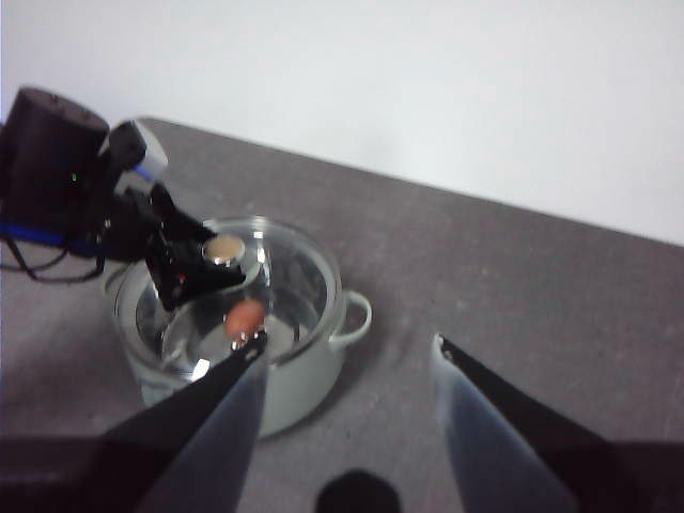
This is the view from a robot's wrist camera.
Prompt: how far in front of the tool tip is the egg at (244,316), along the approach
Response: Approximately 37.4 cm.

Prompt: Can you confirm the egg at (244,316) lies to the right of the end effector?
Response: Nope

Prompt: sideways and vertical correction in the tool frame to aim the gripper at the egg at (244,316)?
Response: Left by 12.1 cm, then down by 19.4 cm.

